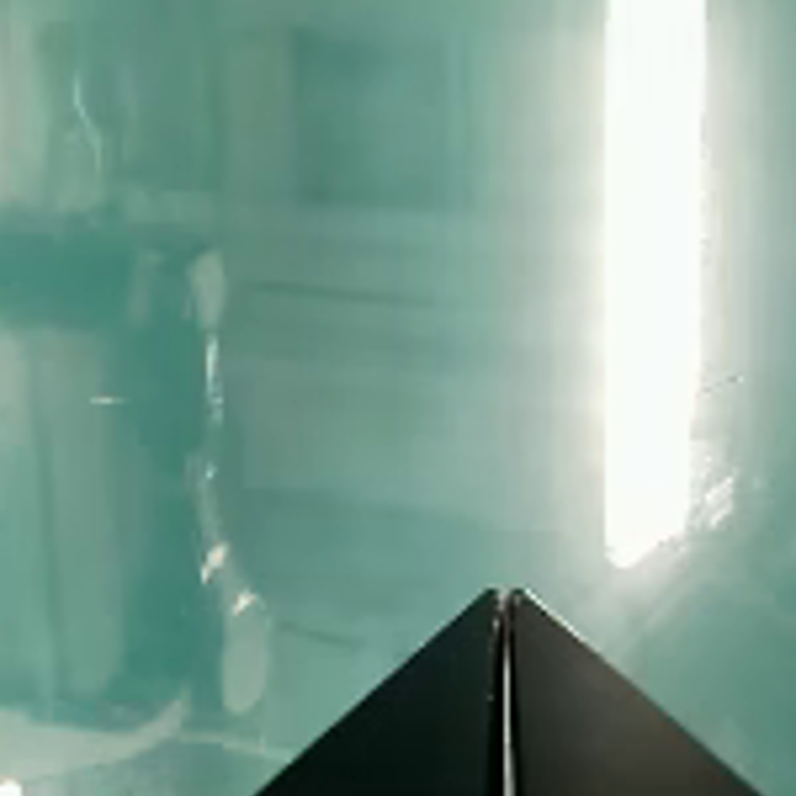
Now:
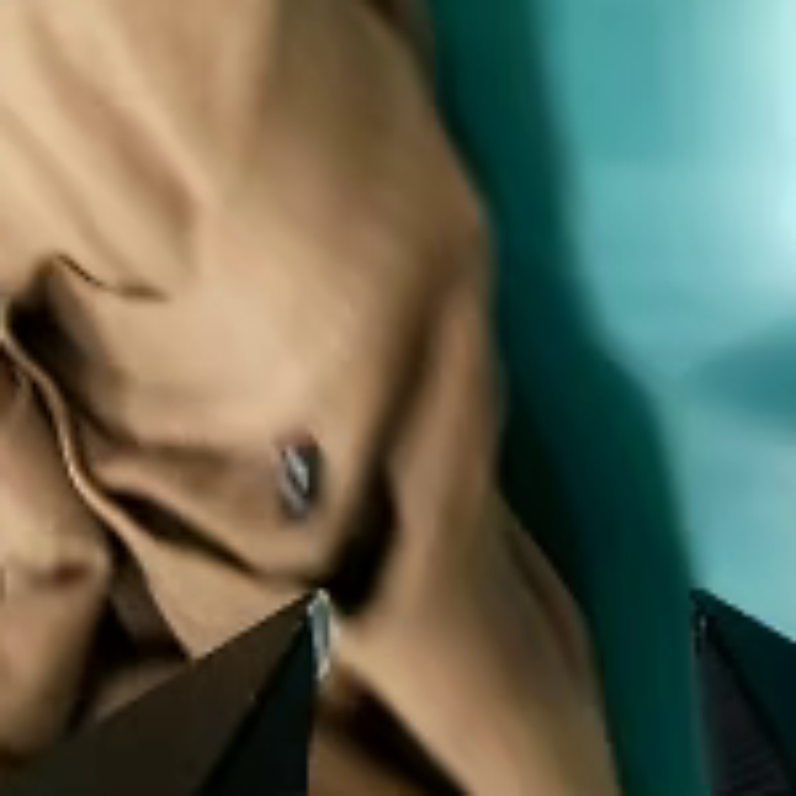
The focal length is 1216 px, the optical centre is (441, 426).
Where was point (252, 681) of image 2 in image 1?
on the gripper
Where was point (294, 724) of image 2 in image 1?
on the gripper
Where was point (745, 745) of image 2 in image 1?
on the gripper
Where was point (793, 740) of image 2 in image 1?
on the gripper
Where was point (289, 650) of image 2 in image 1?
on the gripper
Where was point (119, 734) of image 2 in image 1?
on the gripper
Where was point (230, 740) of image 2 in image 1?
on the gripper
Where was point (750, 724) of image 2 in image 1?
on the gripper
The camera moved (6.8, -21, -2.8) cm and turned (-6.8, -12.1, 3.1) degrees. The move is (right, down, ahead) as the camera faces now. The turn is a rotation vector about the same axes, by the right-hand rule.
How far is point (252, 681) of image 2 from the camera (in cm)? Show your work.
In image 1: it moves with the camera, so can't triangulate
Estimated depth ≈ 16.2 cm
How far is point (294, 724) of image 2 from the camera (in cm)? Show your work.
In image 1: it moves with the camera, so can't triangulate
Estimated depth ≈ 18.0 cm
